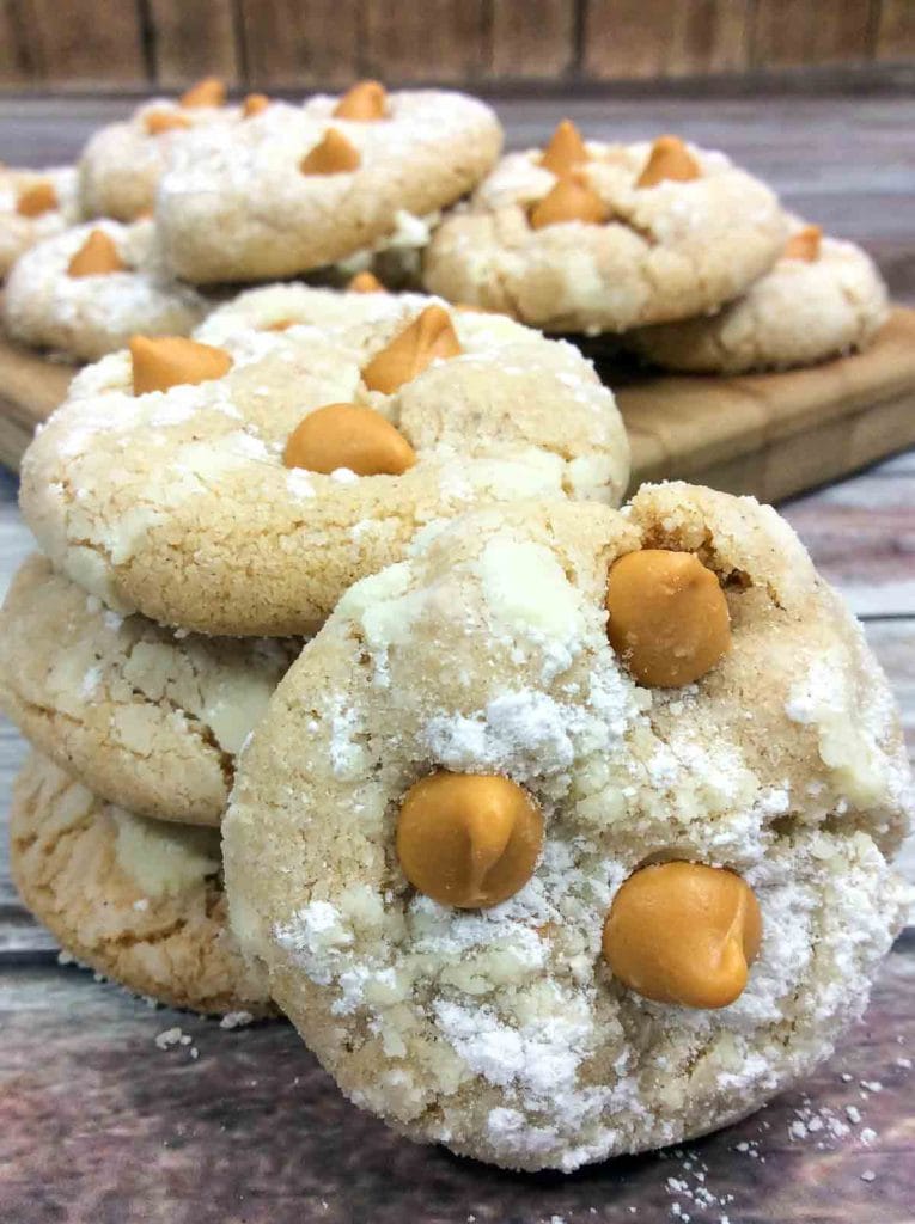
1. Tell me the distance between the camera and the crinkle cookie at pixel (305,457). Use centimetres. Format: JSON
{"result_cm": 16.2}
2. What's the straight distance from the spot at (481,726) over to the crinkle cookie at pixel (305,457), in centimetres? Format: JSON
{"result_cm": 3.4}
3. From the camera's point of view, is the spot at (481,726) more than 5.8 cm away? Format: JSON
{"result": true}
4. Between the spot at (318,854) and the butterscotch chip at pixel (683,934), how far is it, in centimetres? Format: JSON
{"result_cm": 2.8}
5. Is the spot at (544,236) nearer to the point the photo was taken from than the spot at (328,796)? Format: JSON
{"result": false}
6. Estimate the distance between the camera and the butterscotch chip at pixel (683,934). Use centimetres. Format: JSON
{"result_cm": 14.0}
7. Depth estimate for the spot at (318,854), please. Use centimetres. Format: JSON
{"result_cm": 14.3}
8. How far is the spot at (328,796) away from the spot at (544,236), in centimetres? Format: JSON
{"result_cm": 11.3}
